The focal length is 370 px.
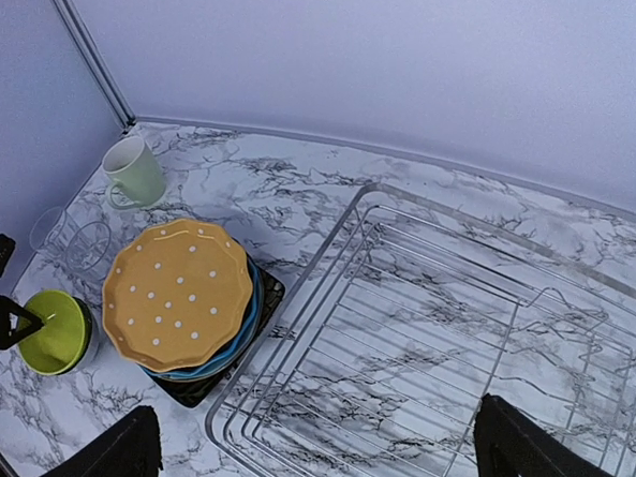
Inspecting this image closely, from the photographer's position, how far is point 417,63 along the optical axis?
0.45m

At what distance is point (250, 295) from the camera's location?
39.9 cm

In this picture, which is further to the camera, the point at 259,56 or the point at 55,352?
the point at 259,56

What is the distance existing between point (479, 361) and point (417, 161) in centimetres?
31.6

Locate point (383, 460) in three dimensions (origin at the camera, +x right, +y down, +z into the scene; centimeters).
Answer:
(6.9, 23.2, 33.6)

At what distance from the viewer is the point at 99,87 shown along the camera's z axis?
695 millimetres

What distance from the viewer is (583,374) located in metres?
0.34

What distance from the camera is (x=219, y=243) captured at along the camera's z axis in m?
0.45

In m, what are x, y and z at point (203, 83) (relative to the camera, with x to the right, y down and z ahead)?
(-0.212, -0.289, 0.624)

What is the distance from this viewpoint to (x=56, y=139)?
63.3 cm

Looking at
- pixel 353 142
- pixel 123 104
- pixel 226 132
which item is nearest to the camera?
pixel 353 142

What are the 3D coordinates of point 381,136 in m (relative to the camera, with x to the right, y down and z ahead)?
(0.103, -0.165, 0.580)

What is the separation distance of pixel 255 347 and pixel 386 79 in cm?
39.4

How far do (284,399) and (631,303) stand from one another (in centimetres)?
47.3

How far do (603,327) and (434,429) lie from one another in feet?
0.84

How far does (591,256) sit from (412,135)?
328 millimetres

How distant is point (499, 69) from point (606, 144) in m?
0.19

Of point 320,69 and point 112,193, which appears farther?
point 112,193

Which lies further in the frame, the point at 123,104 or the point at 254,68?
the point at 123,104

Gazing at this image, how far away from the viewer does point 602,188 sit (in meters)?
0.46

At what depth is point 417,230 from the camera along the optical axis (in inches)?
19.10

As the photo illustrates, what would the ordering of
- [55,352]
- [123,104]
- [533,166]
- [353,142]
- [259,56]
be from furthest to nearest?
[123,104], [353,142], [259,56], [533,166], [55,352]

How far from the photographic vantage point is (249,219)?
21.14 inches
